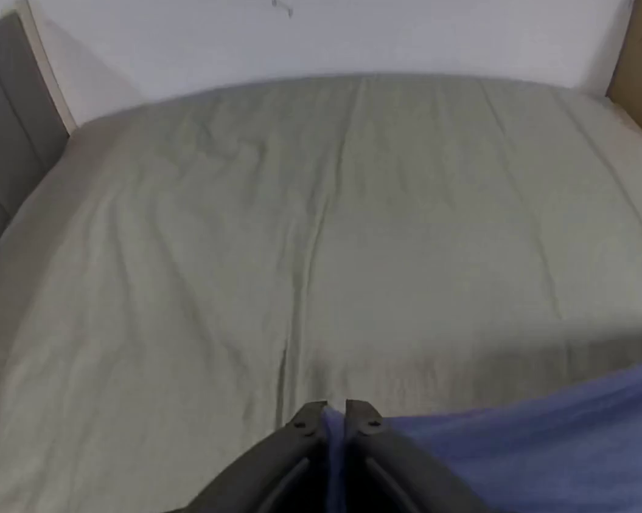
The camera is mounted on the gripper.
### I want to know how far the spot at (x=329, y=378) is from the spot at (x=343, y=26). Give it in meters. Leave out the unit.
0.71

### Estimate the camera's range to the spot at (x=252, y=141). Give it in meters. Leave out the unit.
0.54

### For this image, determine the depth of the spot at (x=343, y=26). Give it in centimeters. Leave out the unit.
65

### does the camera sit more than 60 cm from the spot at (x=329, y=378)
No

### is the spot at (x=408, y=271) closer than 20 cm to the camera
No

